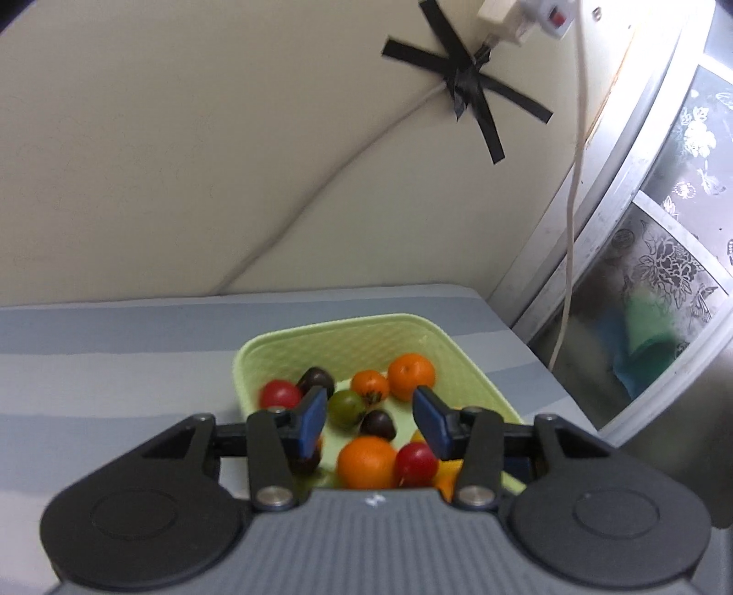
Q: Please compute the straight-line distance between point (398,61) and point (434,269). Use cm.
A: 26.4 cm
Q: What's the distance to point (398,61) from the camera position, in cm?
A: 21.6 cm
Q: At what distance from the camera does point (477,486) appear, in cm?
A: 6.1 cm
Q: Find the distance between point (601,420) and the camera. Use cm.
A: 43.2 cm
